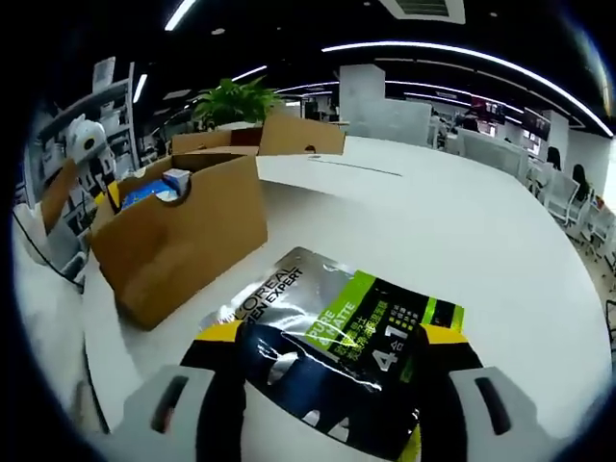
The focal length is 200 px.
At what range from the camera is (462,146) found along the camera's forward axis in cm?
81.9

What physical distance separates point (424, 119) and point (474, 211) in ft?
2.756

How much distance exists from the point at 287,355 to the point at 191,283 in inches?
4.06

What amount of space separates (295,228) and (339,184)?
0.523ft

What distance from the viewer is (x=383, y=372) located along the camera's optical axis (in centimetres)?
9.3

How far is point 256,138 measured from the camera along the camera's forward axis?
1.176ft

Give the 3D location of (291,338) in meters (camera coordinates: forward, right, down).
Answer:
(0.115, -0.020, 0.065)

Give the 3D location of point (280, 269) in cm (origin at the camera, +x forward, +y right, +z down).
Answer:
(16.8, -3.6, 2.9)

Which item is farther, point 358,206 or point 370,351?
point 358,206

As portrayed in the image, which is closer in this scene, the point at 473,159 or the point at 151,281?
the point at 151,281

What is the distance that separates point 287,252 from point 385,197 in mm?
186

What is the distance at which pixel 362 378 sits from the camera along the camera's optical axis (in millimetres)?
91

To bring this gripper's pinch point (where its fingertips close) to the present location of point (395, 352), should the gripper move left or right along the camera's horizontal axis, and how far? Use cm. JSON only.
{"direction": "right", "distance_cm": 3.3}

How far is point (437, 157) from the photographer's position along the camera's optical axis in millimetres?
646

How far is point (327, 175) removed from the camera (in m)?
0.399

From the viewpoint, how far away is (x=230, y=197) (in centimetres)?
15.7

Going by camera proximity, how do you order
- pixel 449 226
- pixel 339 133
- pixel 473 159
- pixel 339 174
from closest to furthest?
pixel 449 226
pixel 339 133
pixel 339 174
pixel 473 159

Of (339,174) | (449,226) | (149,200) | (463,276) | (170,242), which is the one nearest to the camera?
(149,200)

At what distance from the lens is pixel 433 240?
206mm

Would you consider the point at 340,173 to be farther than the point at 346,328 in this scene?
Yes

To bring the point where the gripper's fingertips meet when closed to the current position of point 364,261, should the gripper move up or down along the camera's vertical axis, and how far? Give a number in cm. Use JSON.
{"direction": "up", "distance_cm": 3.2}

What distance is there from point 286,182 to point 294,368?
1.080ft

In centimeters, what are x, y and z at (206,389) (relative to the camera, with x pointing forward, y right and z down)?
(4.6, -4.0, 5.4)

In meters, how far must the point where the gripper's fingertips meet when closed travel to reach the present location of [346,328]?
0.010

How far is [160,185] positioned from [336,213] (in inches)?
11.29

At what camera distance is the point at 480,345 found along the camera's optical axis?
96mm

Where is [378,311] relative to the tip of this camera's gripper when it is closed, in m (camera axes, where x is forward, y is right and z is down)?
(0.003, 0.028, -0.003)
